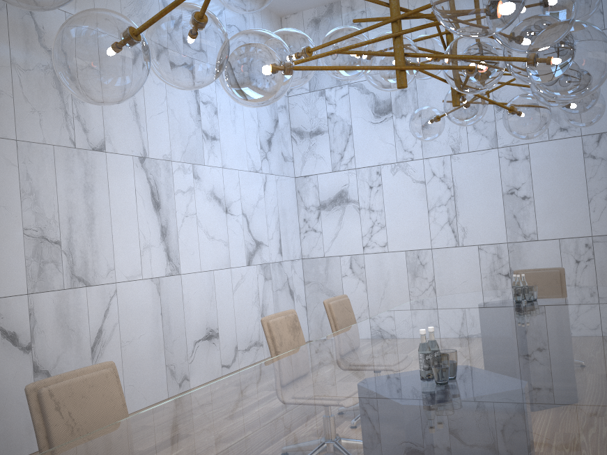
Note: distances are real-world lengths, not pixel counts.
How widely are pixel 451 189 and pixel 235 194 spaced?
294 centimetres

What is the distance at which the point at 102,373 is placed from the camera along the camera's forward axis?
2718 mm

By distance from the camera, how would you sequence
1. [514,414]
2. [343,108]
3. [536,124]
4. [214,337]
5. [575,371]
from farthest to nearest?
[343,108], [214,337], [536,124], [575,371], [514,414]

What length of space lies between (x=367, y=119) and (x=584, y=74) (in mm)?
6901

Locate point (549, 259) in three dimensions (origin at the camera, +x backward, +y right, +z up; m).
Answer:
(-7.89, 3.12, -0.41)

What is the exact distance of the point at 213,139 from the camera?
7550mm

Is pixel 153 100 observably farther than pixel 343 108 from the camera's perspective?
No

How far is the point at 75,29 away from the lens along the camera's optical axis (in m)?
1.72

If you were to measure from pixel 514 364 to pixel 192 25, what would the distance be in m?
1.96

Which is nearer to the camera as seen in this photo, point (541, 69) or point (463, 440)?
point (463, 440)

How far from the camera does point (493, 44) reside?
108 inches

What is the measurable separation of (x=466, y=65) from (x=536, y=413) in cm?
151

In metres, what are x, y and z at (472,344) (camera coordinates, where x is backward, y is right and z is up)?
(-3.33, 0.90, -0.63)

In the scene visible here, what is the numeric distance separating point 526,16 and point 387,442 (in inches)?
53.9

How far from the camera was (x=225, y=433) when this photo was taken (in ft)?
6.80

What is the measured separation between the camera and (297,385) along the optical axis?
106 inches

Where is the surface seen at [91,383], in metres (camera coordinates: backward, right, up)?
(-2.65, -0.91, -0.67)

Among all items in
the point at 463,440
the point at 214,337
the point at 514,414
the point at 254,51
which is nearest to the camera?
the point at 463,440

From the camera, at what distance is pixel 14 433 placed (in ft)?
15.5

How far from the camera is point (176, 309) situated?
6.61 meters

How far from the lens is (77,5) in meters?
5.72

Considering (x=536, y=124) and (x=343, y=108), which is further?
(x=343, y=108)

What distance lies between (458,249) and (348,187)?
1.81 m
